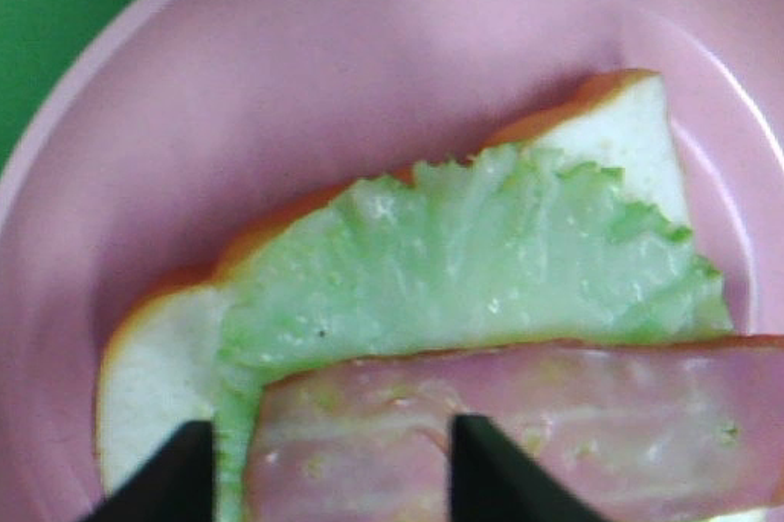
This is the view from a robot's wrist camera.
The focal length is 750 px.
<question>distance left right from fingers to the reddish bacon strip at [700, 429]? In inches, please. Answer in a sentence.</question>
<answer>The left/right gap between the gripper fingers and the reddish bacon strip at [700, 429] measures 3.0in right.</answer>
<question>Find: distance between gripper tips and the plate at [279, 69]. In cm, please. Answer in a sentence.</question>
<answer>The Euclidean distance from the gripper fingertips to the plate at [279, 69] is 7.9cm.</answer>
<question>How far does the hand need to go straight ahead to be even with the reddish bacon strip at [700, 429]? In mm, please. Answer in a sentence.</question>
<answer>Depth-wise, along the approach, the reddish bacon strip at [700, 429] lies in front of the fingers by 33mm.</answer>
